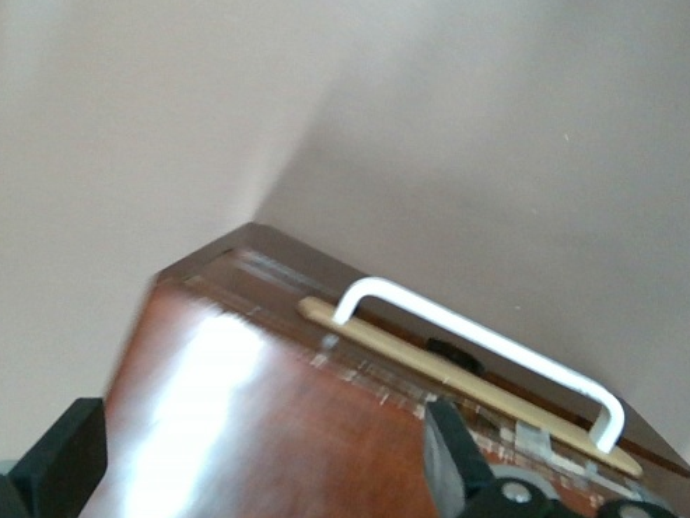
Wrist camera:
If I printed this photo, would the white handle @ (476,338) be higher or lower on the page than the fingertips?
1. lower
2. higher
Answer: 2
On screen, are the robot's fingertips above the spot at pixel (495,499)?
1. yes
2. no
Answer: 1
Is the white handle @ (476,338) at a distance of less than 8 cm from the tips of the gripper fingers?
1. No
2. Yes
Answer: 1
